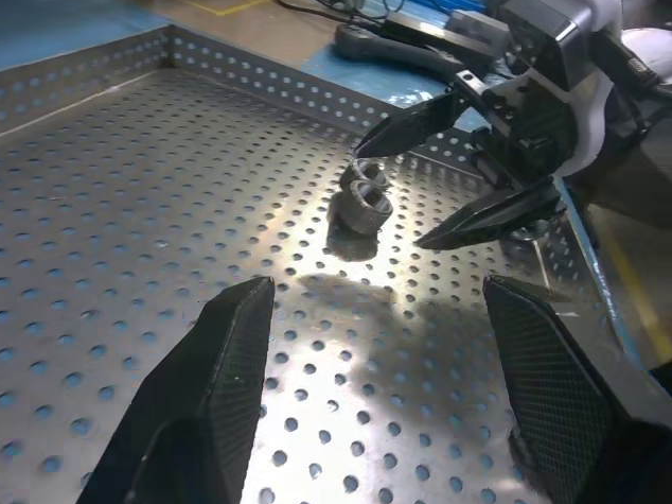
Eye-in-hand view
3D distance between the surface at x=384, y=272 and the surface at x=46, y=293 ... 18 cm
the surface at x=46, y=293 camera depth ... 18 cm
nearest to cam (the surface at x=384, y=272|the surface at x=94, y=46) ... The surface at x=384, y=272
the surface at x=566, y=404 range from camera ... 7 cm
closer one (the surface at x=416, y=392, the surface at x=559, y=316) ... The surface at x=559, y=316
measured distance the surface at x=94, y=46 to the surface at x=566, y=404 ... 39 cm
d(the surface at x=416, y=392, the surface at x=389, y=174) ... 22 cm
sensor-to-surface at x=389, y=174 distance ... 37 cm
